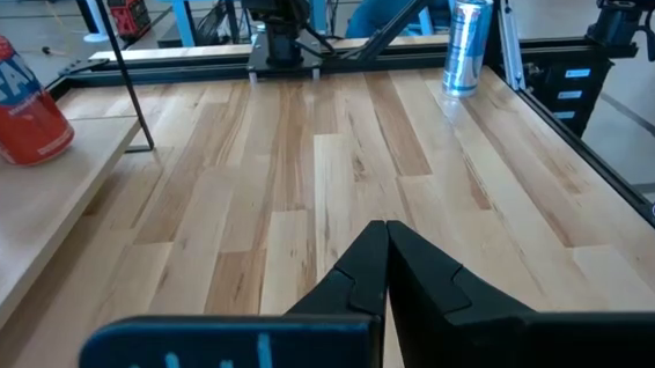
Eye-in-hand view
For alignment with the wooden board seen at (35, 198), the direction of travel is left.
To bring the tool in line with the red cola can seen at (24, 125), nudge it left.
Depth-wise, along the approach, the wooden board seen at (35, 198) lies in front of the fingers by 8.1 inches.
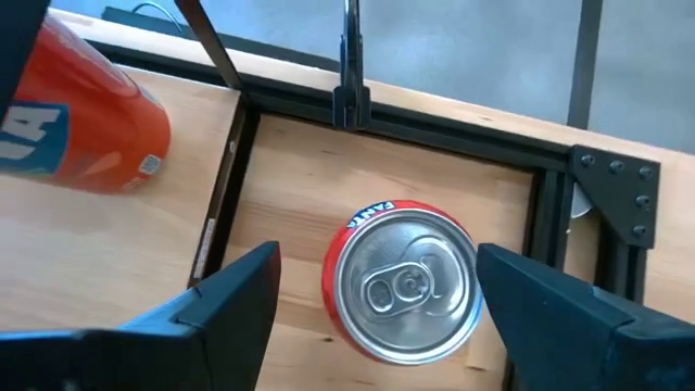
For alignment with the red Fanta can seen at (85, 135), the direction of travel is left.
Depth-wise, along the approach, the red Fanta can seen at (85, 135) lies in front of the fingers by 1.9 inches.
